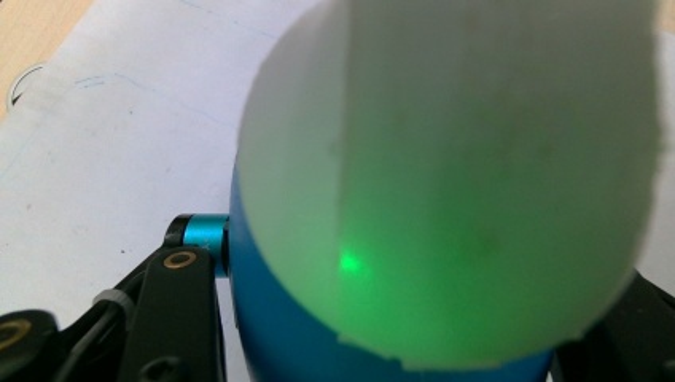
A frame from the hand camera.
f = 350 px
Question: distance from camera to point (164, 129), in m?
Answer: 0.232 m

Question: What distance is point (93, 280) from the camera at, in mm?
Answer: 208 mm

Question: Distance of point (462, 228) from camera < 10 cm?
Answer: yes

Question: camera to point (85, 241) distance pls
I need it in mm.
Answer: 214 mm

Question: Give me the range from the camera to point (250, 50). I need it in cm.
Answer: 24.6 cm

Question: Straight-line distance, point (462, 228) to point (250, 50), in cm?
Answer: 22.9 cm

